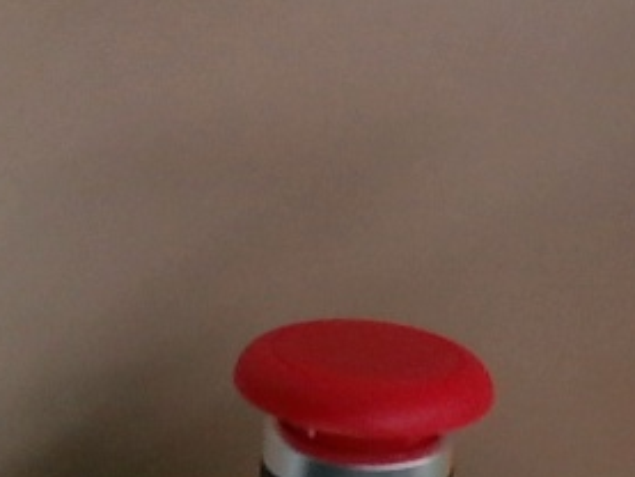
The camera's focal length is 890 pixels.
Input: Estimate the red-capped button's real width, not how big it looks in the image. (in inches) Leave out the unit.
Output: 1.5
Input: Please report the distance between the lens and the red-capped button. (in inches) Leave out the unit.
Output: 5.0
